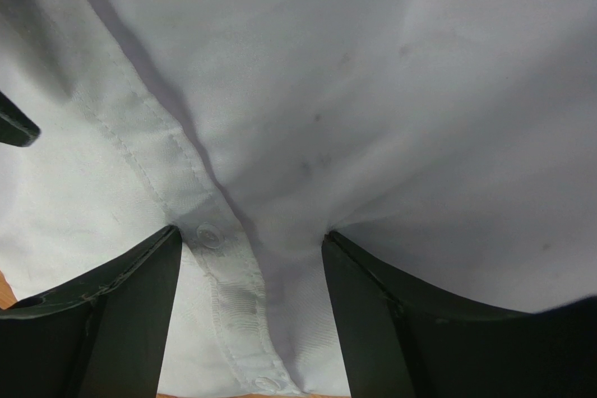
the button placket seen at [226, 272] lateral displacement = 0.5 in to the left
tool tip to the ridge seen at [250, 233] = 0.5 in
